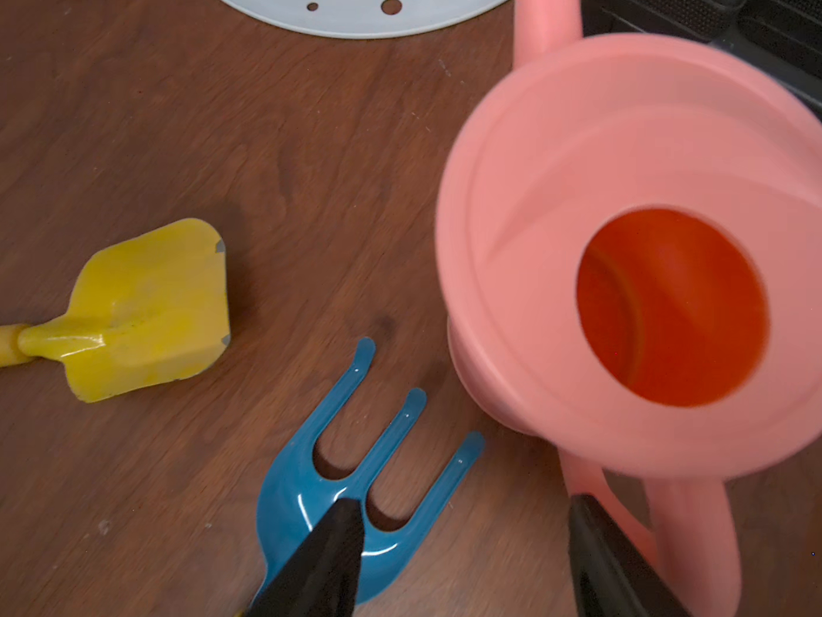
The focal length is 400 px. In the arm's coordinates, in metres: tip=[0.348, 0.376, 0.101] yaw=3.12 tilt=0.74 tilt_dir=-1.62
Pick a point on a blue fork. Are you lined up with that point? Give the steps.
Blue fork: at (300, 494)
Where the gripper would land if lowered straight down: (467, 474)
Error right in the picture ≈ -0.073 m
Error up in the picture ≈ -0.008 m
Picture right, in the arm's axes = (cos(yaw), sin(yaw)) = (cos(3.12), sin(3.12)) = (-1.000, 0.022)
Picture up, in the arm's axes = (-sin(yaw), cos(yaw)) = (-0.022, -1.000)
Move = error right * picture right + error up * picture up = -0.073 * (-1.000, 0.022) + (-0.008) * (-0.022, -1.000) = (0.073, 0.006) m
Goal = tip + move = (0.348, 0.376) + (0.073, 0.006) = (0.421, 0.382) m
Distance to move = sqrt(0.073^2 + 0.006^2) = 0.073 m
Lined up (within 0.02 m)? 0.073 >= 0.02, so no
